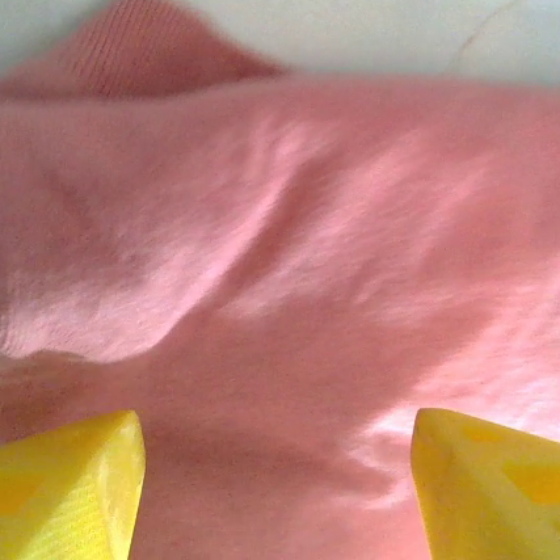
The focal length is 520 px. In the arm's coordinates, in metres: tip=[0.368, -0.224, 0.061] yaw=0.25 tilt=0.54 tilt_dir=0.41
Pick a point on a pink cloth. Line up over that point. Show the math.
Pink cloth: pixel (245, 251)
Spot straight below the gripper: (237, 390)
Gap right in the image ~ 0.000 m
Gap up in the image ~ 0.033 m
Image right, in the arm's axes = (cos(yaw), sin(yaw)) = (cos(0.25), sin(0.25)) = (0.969, 0.247)
Image up, in the arm's axes = (-sin(yaw), cos(yaw)) = (-0.247, 0.969)
Move = gap right * image right + gap up * image up = 0.000 * (0.969, 0.247) + 0.033 * (-0.247, 0.969) = (-0.008, 0.032) m
New position = tip + move = (0.368, -0.224) + (-0.008, 0.032) = (0.360, -0.192) m
Distance to move = sqrt((-0.008)**2 + 0.032**2) = 0.033 m
Lined up before the move (within 0.02 m)? 0.033 >= 0.02, so no
